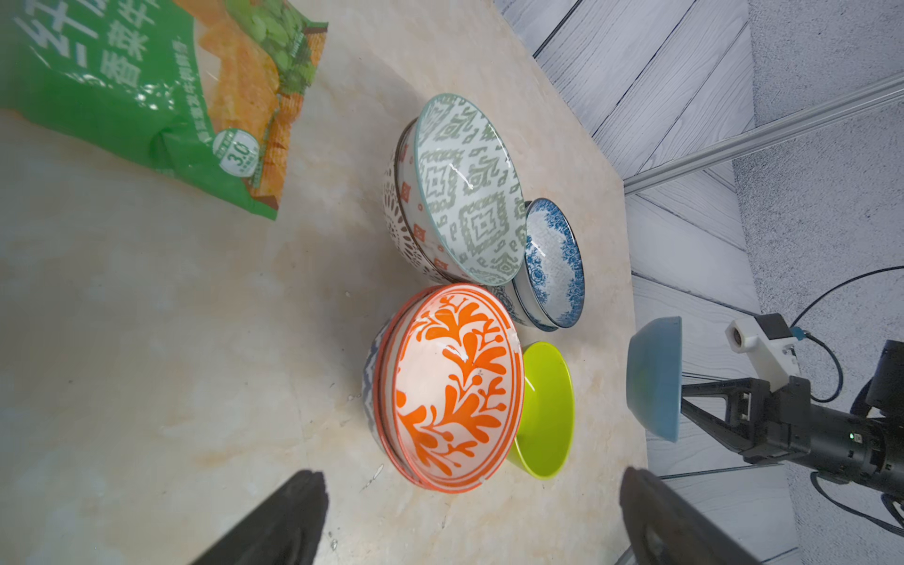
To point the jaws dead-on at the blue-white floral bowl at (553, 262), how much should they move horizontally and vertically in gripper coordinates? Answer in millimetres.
To line the gripper up with the blue-white floral bowl at (553, 262) in its own frame, it should move 99 mm right and 33 mm down.

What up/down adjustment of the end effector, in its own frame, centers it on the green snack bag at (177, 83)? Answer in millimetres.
The TCP, moving up or down in gripper coordinates to center on the green snack bag at (177, 83), needs to go 103 mm up.

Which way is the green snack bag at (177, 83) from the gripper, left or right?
Should be left.

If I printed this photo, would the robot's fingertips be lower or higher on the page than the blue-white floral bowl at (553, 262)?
In the photo, the robot's fingertips appear lower than the blue-white floral bowl at (553, 262).

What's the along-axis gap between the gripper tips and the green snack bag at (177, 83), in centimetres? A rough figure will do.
Around 9 cm to go.

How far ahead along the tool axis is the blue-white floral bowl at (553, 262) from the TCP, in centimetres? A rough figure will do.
Around 25 cm to go.

